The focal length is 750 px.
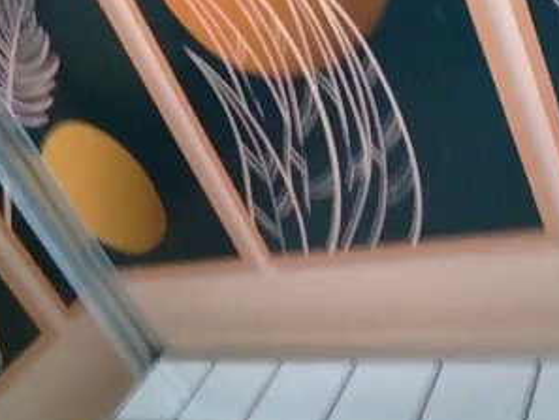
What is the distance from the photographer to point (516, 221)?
63.6 cm

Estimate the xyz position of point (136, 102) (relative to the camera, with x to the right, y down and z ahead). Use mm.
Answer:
(-146, -111, 778)

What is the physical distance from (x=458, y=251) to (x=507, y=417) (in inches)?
6.03

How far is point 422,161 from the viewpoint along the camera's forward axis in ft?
2.131

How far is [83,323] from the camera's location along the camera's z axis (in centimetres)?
97.1

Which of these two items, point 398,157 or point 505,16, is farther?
point 398,157

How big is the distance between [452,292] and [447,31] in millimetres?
270

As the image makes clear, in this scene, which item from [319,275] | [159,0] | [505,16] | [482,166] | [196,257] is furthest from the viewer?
[196,257]

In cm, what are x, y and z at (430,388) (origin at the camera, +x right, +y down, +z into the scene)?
(14.3, 16.9, 70.1)

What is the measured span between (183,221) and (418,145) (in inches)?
12.54

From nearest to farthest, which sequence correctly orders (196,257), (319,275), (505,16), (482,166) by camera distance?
(505,16) → (482,166) → (319,275) → (196,257)

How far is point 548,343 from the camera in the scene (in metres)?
0.674

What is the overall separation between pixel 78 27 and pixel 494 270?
47.1 centimetres

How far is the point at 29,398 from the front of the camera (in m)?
0.898

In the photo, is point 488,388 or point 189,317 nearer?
point 488,388

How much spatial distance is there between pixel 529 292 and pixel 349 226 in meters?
0.184

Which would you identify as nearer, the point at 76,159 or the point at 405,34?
the point at 405,34

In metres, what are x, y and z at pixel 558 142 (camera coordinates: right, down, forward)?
(0.222, -0.054, 0.575)

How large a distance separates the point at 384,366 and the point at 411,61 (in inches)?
12.69

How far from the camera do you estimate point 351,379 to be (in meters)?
0.765

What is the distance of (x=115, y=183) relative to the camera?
87.3 centimetres

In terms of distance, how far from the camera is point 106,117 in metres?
0.814

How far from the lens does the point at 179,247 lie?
2.898ft
